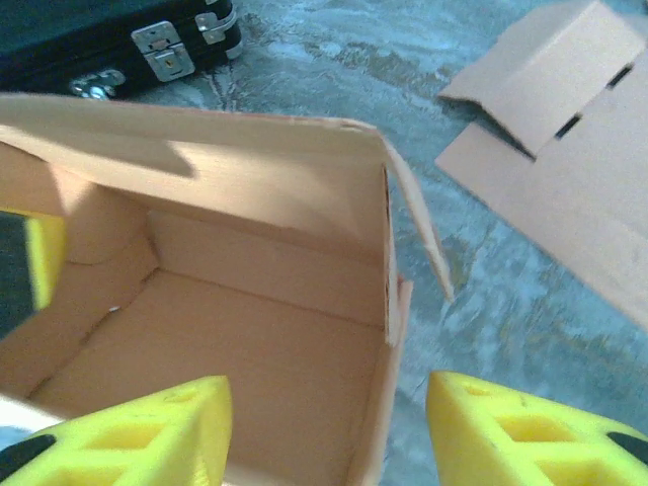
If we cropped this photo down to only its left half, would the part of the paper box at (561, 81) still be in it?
no
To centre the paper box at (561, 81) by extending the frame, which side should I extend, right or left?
right
